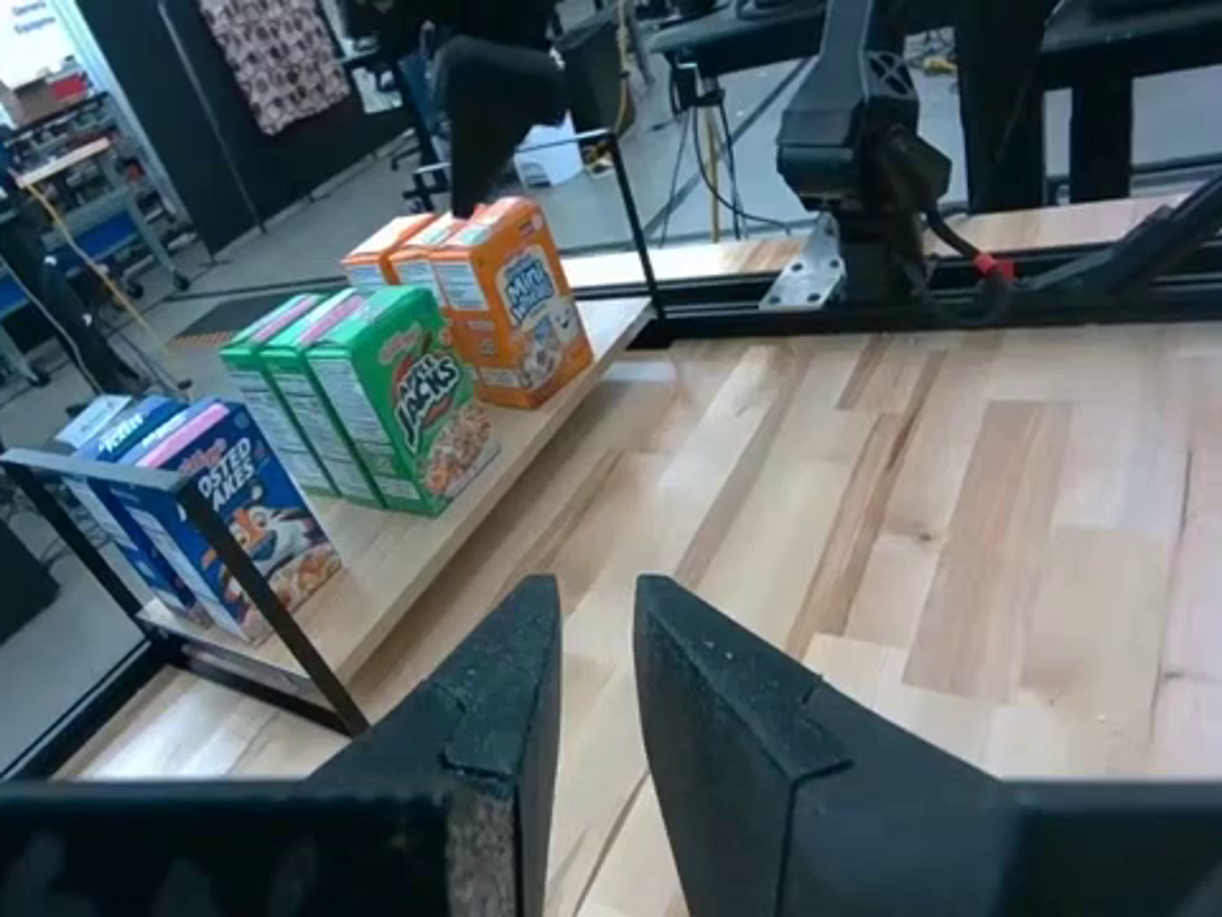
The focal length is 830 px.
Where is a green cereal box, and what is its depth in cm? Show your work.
Location: (398, 383)
Edges: (351, 294), (458, 492)
Size in pixels = sqrt((458 - 351)^2 + (492 - 294)^2) = 225 px
True size ≈ 13.7 cm
Distance from the camera = focal length * true size / size in pixels = 830 * 13.7 / 225 = 50.5 cm
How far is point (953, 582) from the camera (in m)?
0.391
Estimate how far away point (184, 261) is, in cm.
514.3
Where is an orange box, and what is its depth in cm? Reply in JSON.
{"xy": [500, 276], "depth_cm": 52.7}
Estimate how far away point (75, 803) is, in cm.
3.5
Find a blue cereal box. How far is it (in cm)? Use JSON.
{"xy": [217, 449], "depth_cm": 43.5}
